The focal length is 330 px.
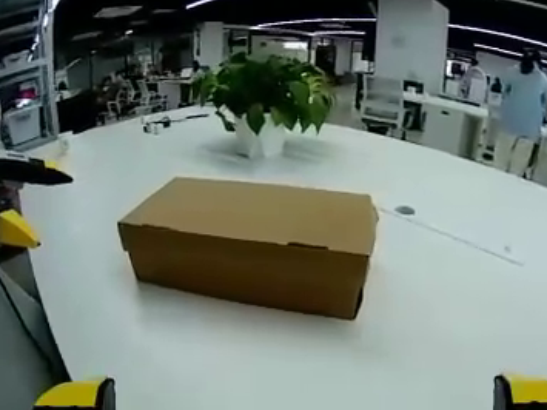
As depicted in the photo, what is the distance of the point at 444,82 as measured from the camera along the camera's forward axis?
4833 millimetres

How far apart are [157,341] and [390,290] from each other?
0.288m

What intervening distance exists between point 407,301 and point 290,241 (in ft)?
0.568

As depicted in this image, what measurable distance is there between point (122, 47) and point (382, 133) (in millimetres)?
5514

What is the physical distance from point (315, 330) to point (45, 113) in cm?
238.1

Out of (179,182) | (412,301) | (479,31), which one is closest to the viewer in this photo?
(412,301)

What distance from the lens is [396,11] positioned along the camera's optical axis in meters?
4.841

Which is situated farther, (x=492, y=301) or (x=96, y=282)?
(x=96, y=282)

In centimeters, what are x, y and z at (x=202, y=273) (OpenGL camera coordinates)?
(-8.3, -7.8, -36.6)

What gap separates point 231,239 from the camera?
33.2 centimetres

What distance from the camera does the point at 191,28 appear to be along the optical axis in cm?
616.9

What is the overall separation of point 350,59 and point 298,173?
6017mm

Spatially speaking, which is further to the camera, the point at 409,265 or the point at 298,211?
the point at 409,265

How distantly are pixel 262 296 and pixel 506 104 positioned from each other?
8.963 ft

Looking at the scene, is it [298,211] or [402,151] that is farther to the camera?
[402,151]

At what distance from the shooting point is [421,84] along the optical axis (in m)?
4.714

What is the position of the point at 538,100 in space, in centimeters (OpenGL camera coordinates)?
(204.3, 90.4, -183.9)

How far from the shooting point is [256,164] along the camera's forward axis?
84.8cm

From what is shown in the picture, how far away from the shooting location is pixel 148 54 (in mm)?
5998

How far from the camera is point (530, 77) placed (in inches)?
71.73

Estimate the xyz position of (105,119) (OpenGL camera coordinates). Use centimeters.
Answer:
(-296.3, 155.7, -505.8)

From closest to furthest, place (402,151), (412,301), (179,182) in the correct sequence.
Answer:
(412,301), (179,182), (402,151)

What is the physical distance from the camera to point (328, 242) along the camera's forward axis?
31.9 cm
